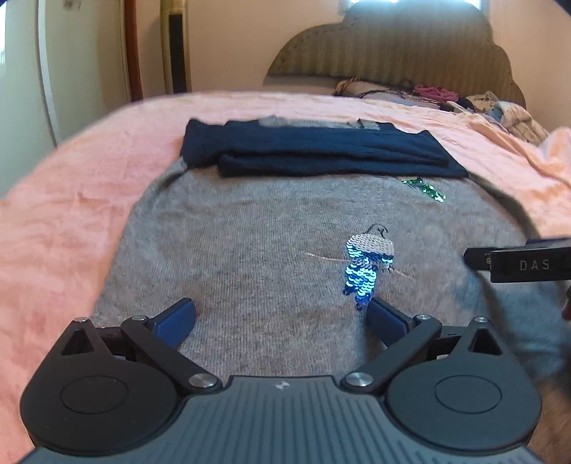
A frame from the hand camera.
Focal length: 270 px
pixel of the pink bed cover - [71, 214]
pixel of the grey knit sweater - [249, 243]
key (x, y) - Not in view
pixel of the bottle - Not in view
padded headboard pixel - [392, 42]
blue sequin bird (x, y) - [368, 263]
